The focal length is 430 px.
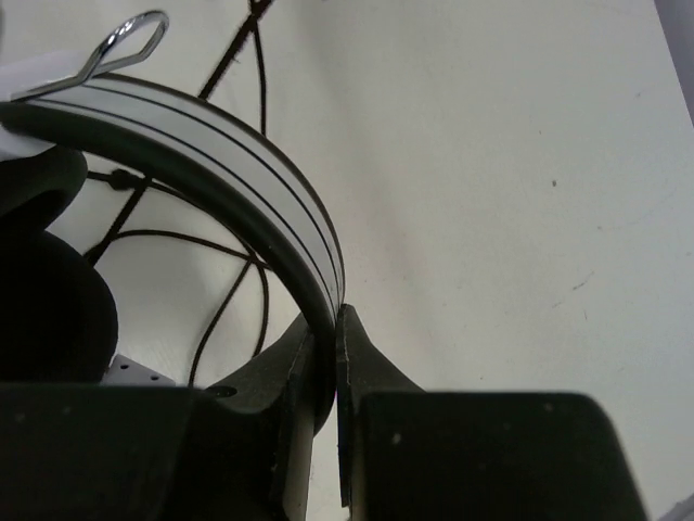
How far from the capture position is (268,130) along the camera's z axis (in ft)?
1.189

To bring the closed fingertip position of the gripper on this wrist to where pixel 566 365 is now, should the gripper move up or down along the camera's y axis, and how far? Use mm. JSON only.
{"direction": "down", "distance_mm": 86}

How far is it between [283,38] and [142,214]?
0.632 feet

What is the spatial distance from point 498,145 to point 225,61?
268mm

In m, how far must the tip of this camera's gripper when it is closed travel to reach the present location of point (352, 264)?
0.232

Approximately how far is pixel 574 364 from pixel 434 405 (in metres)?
0.479

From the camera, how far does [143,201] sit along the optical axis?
33.4 centimetres

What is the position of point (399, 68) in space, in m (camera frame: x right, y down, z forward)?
(0.049, -0.186, 0.396)

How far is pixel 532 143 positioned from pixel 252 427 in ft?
1.515

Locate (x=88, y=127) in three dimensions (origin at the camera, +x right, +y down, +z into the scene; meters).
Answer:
(-0.055, -0.029, 0.089)

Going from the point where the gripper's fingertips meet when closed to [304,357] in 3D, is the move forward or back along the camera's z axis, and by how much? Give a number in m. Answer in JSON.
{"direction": "back", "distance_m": 0.054}

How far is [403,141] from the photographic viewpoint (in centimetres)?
39.6

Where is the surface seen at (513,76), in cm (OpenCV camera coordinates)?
(17.0, -19.4, 43.0)

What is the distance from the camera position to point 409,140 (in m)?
0.398

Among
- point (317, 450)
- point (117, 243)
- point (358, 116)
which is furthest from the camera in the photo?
point (358, 116)

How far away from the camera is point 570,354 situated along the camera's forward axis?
44.2 centimetres

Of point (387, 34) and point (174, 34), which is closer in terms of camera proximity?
point (174, 34)

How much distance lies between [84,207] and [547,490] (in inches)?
14.51

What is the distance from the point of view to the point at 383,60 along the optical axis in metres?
0.392

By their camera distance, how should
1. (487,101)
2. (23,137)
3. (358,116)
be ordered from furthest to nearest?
(487,101) > (358,116) > (23,137)

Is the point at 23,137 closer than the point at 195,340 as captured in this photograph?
Yes

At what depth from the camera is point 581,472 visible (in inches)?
1.23

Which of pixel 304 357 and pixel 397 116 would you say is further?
pixel 397 116

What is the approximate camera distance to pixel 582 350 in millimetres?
447

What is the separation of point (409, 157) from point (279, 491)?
1.200ft

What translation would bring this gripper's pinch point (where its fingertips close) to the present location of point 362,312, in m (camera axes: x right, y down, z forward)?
(0.020, 0.024, 0.232)

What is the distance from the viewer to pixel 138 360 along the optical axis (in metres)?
0.331
